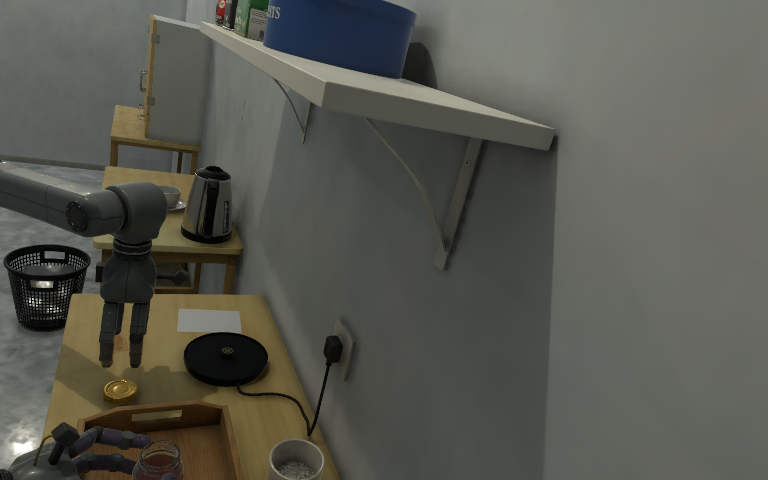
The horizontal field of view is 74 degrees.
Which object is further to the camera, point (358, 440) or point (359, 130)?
point (359, 130)

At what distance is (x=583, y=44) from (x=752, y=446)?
353mm

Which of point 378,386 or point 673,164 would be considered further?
point 378,386

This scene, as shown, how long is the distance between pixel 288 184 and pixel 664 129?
3.330 feet

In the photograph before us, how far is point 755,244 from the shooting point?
1.111 feet

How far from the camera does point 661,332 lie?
1.291 feet

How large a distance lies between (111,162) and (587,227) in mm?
2760

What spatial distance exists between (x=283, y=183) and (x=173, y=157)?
3.483 metres

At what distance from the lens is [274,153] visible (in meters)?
1.440

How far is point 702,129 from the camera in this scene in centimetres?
37.4

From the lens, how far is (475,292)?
600 millimetres

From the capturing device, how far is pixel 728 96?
0.359m

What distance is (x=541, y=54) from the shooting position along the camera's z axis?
525mm

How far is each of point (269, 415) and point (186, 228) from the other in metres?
0.874

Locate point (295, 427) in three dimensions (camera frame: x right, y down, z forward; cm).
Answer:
(-17.3, 36.7, 99.8)

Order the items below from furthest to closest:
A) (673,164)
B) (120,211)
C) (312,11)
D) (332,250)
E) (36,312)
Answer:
(36,312) > (332,250) > (120,211) > (312,11) > (673,164)

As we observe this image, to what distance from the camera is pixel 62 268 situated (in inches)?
92.09

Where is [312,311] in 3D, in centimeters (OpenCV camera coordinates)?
(-15.3, 15.3, 109.1)

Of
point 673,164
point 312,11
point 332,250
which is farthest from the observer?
point 332,250

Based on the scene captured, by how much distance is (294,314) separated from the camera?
3.936 feet

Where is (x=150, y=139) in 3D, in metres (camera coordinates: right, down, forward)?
(-1.245, -0.536, 2.721)

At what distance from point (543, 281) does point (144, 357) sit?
2.980 feet

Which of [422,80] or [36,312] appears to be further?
[36,312]
